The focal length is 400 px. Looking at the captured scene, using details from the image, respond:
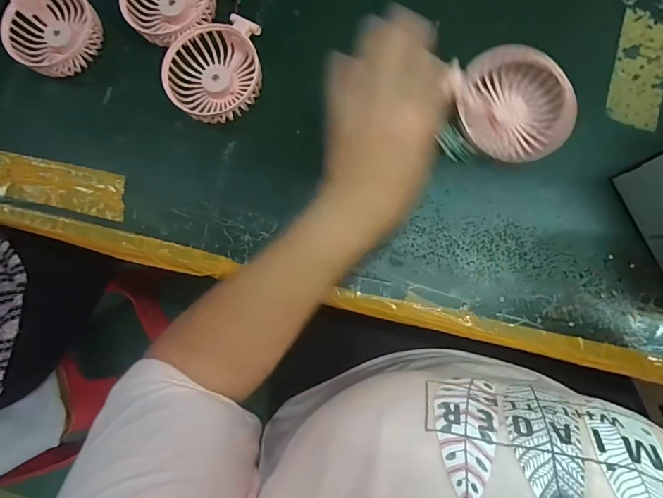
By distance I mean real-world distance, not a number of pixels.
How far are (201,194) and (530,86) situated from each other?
31.7 centimetres

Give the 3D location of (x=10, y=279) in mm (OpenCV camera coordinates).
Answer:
(-414, 39, 527)

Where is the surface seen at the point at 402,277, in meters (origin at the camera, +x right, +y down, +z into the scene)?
(0.063, 0.025, 0.360)

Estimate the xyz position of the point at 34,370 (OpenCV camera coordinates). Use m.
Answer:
(-0.424, 0.174, 0.590)

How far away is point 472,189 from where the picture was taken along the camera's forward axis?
0.361m

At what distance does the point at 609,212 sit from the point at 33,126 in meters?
0.563

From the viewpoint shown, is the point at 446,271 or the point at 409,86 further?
the point at 446,271

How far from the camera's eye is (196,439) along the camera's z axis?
0.826ft

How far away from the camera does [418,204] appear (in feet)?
1.192

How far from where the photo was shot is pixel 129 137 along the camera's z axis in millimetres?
407

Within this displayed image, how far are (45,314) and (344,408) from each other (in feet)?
1.684

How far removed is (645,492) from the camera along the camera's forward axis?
210 mm

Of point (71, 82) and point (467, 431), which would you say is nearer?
point (467, 431)

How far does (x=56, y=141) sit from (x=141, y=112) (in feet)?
0.308

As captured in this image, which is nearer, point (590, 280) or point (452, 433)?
point (452, 433)

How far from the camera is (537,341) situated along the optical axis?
0.341 m

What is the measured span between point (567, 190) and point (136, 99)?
1.387ft

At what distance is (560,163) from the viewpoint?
35.3cm

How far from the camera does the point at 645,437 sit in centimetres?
24.1

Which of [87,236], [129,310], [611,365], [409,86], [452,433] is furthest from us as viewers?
[129,310]

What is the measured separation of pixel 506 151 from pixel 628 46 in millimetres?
151

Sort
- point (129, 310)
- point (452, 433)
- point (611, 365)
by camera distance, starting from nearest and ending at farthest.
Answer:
point (452, 433) < point (611, 365) < point (129, 310)

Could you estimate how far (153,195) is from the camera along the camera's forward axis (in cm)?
39.3
